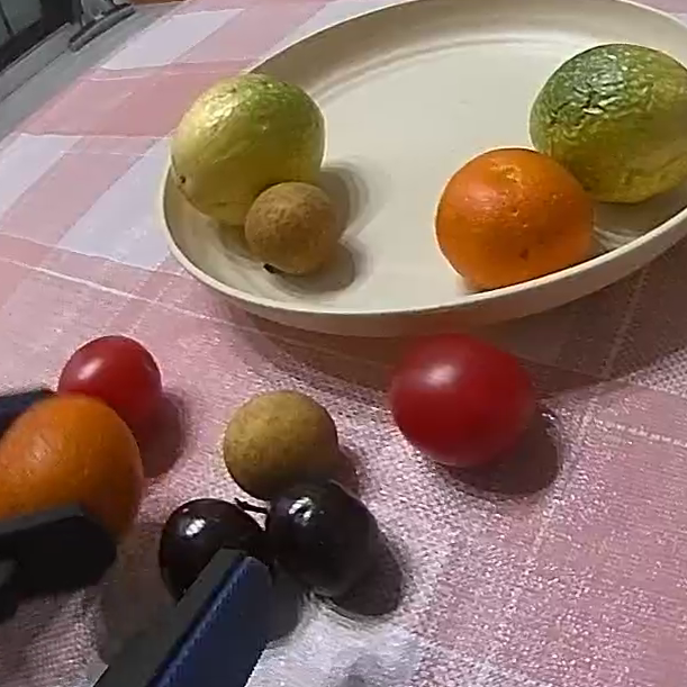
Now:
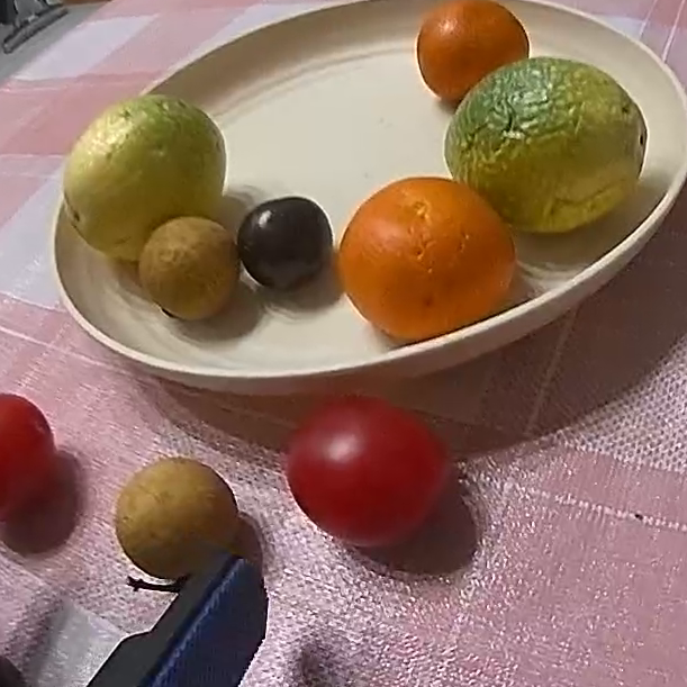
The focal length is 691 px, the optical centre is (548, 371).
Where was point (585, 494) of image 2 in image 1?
[655, 427]
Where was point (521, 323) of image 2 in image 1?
[597, 275]
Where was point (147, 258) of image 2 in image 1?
[254, 216]
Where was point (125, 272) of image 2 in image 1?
[228, 234]
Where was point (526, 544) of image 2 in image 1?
[602, 469]
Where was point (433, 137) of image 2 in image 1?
[515, 115]
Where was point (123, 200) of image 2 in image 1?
[228, 167]
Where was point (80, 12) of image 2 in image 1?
[151, 10]
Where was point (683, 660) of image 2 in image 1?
out of view
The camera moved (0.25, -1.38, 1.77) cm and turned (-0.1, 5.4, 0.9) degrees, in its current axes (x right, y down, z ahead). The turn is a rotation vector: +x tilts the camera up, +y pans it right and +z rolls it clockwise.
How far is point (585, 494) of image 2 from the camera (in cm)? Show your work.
Same point in image 1: (655, 427)
Lens distortion: small
With the camera's turn undone = (655, 427) rotated by (0.1, -5.4, -0.9) degrees = (590, 424)
Disparity in y = 424 − 494 = -70 px
Pixels from centre = 424 − 371 = 53 px
Depth = (focal length × move down − pixels from centre × move ahead) ÷ disparity = (691 × (-1.38) − 53 × 1.77) ÷ (-70) = (-953.58 − 93.81) ÷ (-70) = -1047.39 ÷ (-70) = 15.0 cm
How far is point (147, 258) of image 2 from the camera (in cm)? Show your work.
Same point in image 1: (254, 216)
Lens distortion: too large to triangulate
Depth by eye ≈ 16.0 cm
